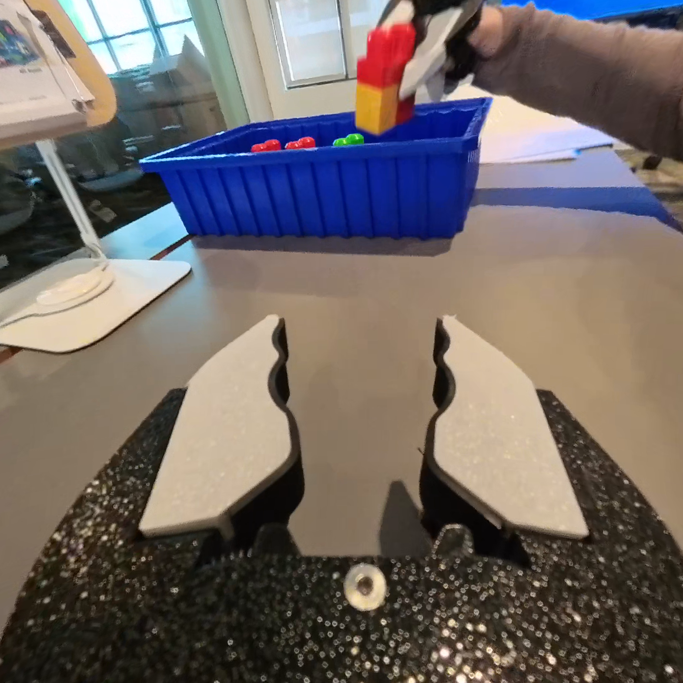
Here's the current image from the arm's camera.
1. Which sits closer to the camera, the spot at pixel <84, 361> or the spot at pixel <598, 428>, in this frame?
the spot at pixel <598, 428>
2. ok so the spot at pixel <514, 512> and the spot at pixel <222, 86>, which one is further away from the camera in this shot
the spot at pixel <222, 86>
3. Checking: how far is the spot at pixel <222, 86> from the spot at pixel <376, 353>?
~453.8 cm
